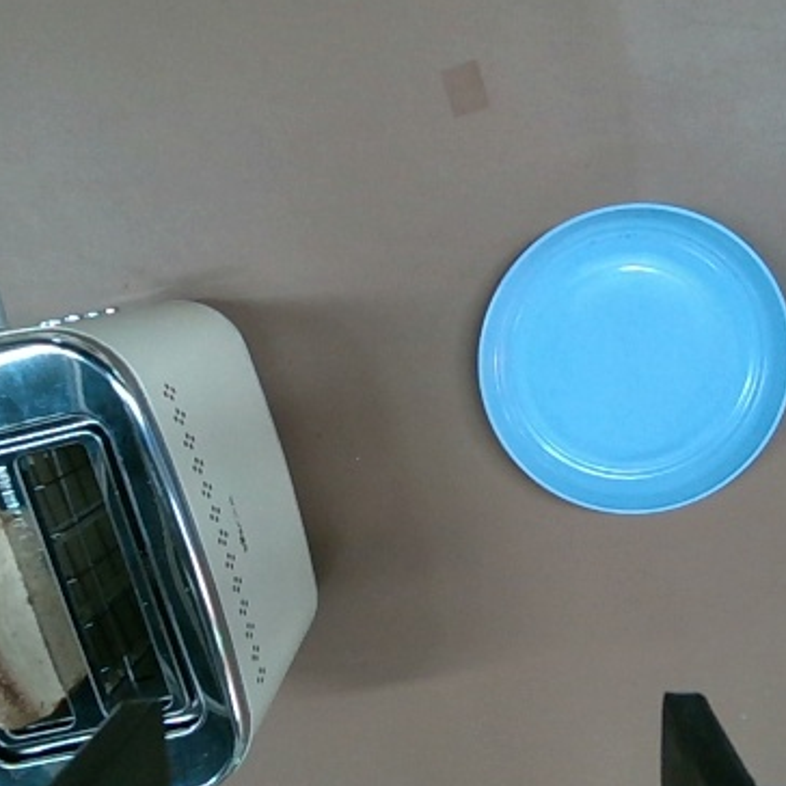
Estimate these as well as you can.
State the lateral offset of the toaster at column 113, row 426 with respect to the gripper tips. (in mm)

Left: 156 mm

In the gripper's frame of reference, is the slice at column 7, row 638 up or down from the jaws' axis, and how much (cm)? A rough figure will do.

Down: 6 cm

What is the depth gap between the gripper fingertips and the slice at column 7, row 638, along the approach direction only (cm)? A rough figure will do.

Approx. 20 cm

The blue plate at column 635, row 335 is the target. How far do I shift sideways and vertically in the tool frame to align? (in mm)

Right: 115 mm and up: 69 mm

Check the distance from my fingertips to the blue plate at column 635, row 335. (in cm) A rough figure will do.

Approx. 41 cm

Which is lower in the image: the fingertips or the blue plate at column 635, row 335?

The fingertips

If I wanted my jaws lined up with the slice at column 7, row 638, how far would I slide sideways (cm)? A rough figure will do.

Left: 20 cm

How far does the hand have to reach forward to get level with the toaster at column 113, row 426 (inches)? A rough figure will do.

Approx. 9 in

